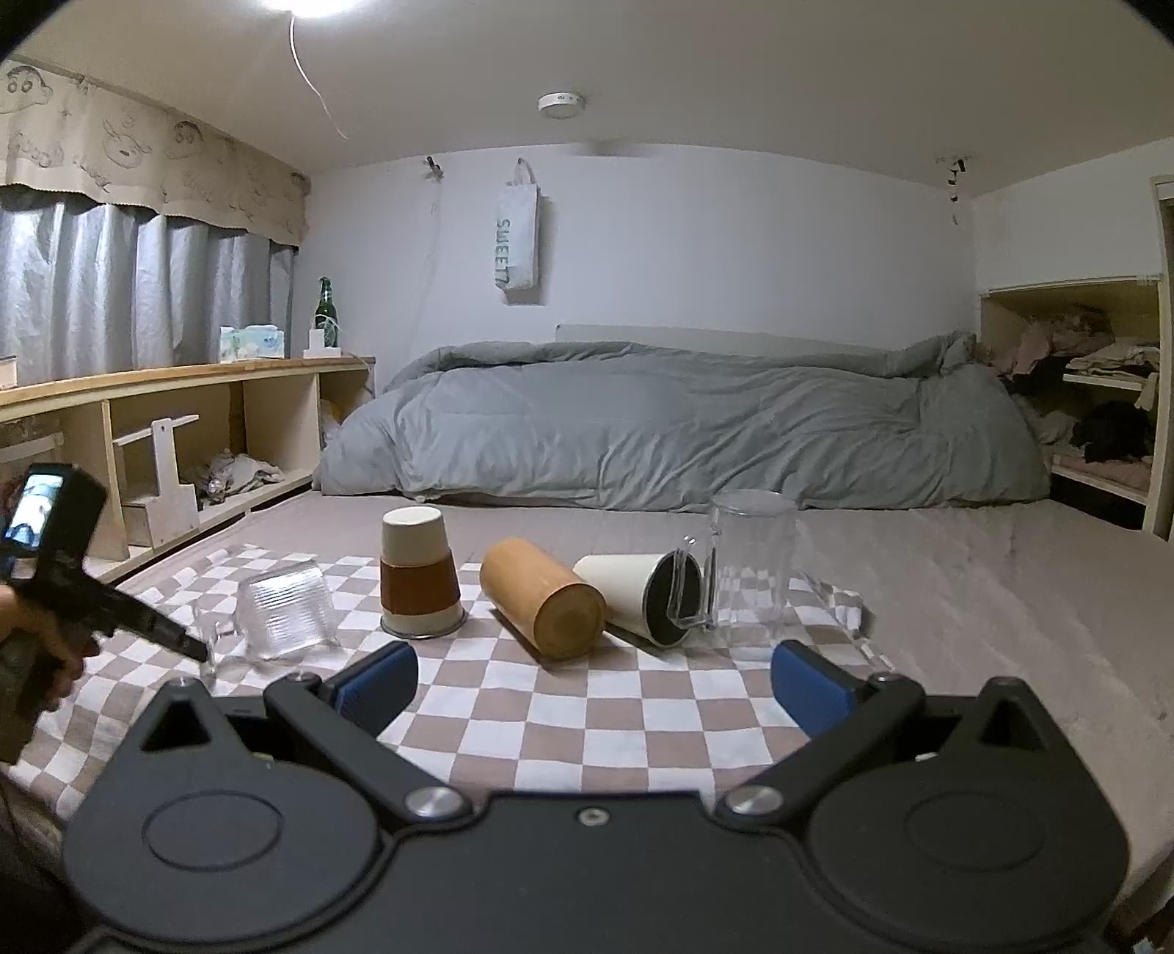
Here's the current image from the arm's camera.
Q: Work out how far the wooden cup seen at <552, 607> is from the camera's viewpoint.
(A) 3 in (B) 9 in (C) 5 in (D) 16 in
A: (D) 16 in
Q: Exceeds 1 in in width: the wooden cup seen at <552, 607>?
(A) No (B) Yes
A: (B) Yes
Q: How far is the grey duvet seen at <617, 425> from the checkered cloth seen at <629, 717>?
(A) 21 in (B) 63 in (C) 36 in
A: (C) 36 in
